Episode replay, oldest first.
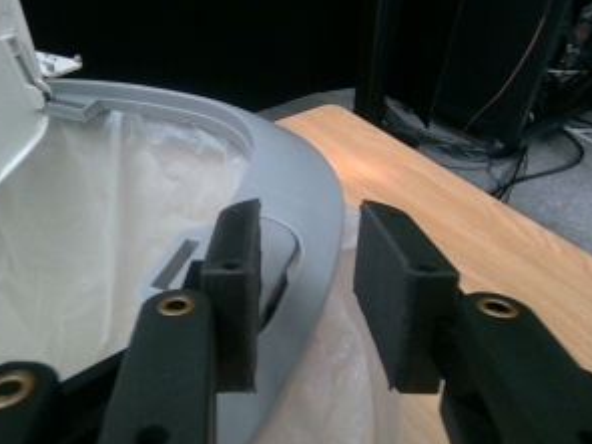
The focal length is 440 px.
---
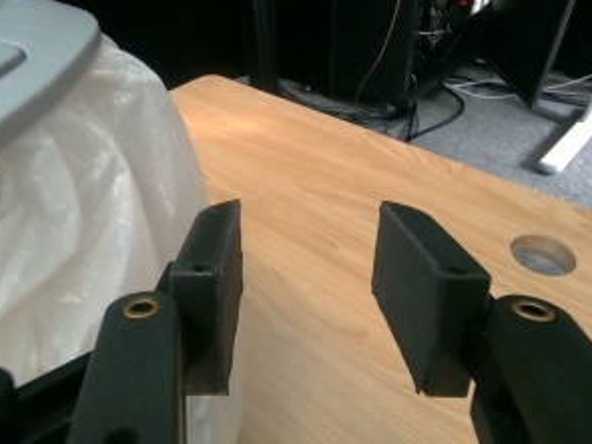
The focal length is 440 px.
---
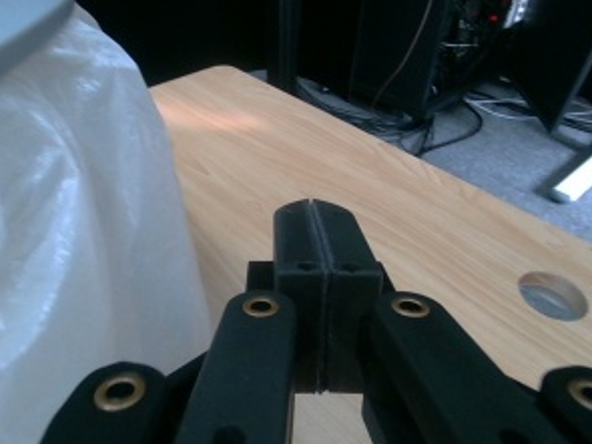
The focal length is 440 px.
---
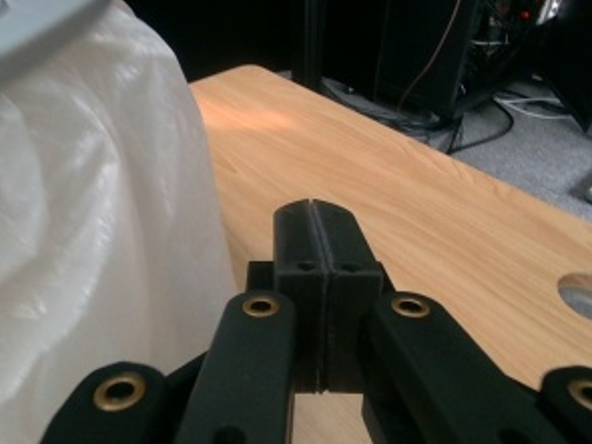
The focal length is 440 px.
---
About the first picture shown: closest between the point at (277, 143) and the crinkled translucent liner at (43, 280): The point at (277, 143)
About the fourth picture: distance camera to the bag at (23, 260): 85 millimetres
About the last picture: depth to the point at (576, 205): 1374 millimetres
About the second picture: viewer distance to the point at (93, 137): 119 millimetres
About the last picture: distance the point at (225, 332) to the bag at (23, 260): 48 millimetres
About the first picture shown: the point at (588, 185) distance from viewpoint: 1552 millimetres
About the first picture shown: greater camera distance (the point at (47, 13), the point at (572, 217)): The point at (572, 217)
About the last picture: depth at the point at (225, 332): 70 millimetres
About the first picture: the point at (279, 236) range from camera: 125 millimetres
